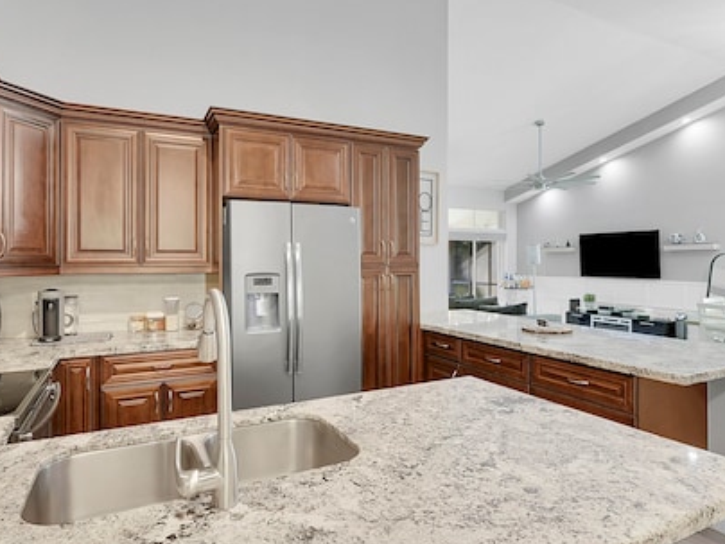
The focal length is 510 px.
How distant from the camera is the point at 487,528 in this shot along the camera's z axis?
88 cm

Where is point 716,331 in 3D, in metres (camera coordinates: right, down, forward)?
(3.16, 0.52, 4.64)

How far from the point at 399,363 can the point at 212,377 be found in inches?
50.8

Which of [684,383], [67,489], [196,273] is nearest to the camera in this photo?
[67,489]

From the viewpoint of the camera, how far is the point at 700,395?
2.51 metres

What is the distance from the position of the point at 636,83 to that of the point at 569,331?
512 centimetres

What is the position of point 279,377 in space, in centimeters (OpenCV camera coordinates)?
(-49, 61, 294)

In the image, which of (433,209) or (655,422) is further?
(433,209)

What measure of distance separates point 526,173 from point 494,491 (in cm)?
928

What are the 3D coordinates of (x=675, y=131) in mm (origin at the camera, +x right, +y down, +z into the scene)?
(4828, -2170, 7918)

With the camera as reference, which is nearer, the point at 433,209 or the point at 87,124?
the point at 87,124

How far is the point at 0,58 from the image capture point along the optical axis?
279cm

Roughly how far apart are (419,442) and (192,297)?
7.97 ft

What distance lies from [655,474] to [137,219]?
2.79 metres

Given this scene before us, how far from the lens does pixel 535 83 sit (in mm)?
6243

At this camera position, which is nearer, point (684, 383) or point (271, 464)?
point (271, 464)

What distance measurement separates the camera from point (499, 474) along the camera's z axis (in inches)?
43.4

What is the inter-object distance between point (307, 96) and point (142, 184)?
1.39 meters

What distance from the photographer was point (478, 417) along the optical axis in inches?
59.3

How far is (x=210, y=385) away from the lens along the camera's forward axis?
2.81m

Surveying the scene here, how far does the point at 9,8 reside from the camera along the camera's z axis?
2.80 meters

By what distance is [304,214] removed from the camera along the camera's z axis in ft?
9.92

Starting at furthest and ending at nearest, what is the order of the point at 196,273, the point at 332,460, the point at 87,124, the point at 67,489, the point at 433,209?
1. the point at 433,209
2. the point at 196,273
3. the point at 87,124
4. the point at 332,460
5. the point at 67,489
